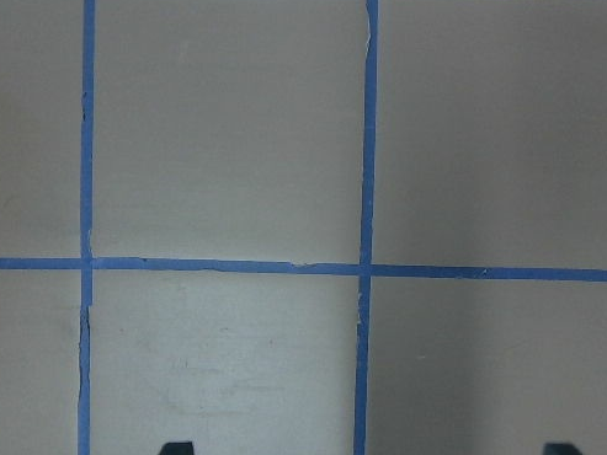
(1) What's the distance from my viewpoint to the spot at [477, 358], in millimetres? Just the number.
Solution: 480
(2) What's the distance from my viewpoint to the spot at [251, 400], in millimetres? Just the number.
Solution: 489
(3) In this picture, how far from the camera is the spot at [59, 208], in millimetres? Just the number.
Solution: 496
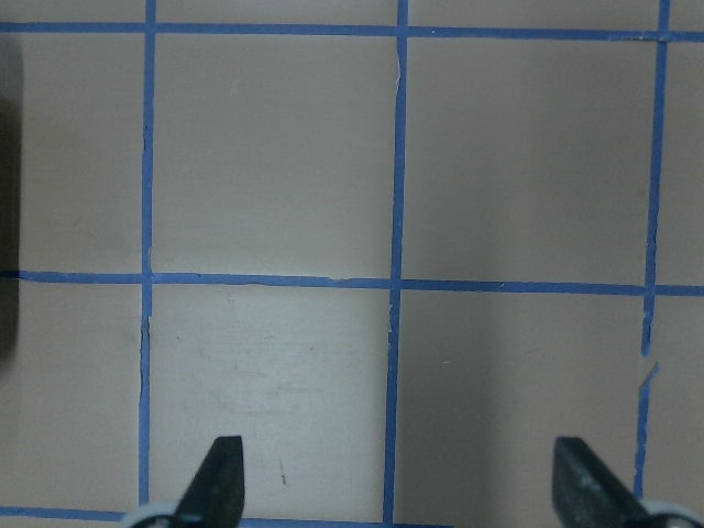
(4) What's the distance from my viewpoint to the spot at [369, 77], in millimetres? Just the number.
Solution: 481
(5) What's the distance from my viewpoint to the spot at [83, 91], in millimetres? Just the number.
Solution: 486
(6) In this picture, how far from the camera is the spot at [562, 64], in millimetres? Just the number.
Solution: 477
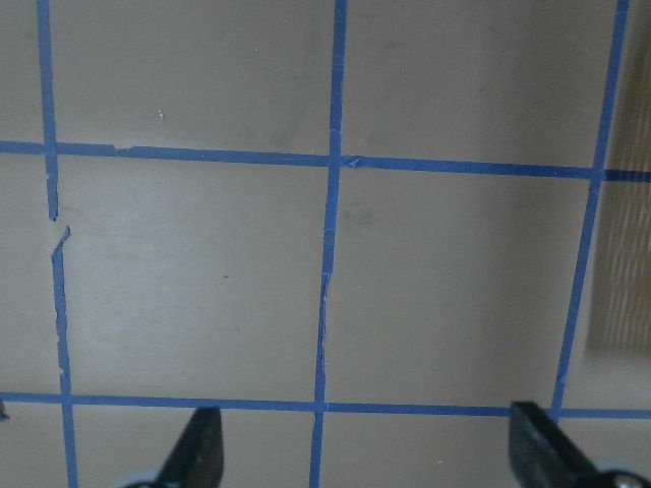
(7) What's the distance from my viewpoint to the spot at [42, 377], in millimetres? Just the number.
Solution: 451
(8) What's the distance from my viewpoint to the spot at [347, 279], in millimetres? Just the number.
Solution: 440
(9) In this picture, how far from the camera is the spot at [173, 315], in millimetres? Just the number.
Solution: 442
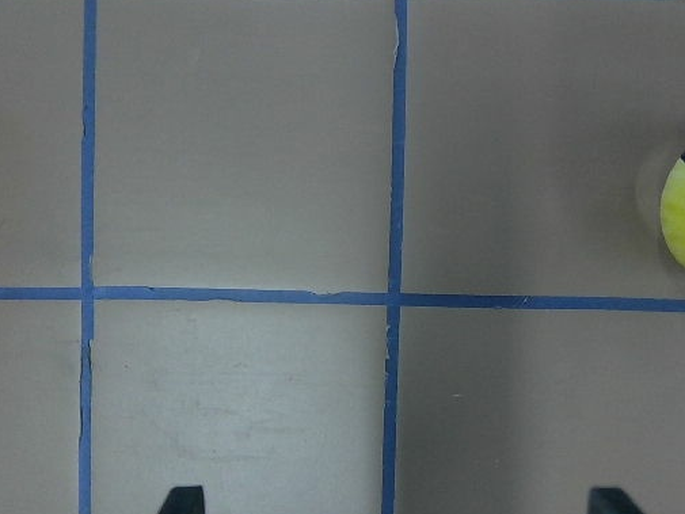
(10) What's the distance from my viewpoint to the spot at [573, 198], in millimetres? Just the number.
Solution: 485
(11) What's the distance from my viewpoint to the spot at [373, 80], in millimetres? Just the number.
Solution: 487
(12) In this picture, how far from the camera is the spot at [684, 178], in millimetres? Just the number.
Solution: 432
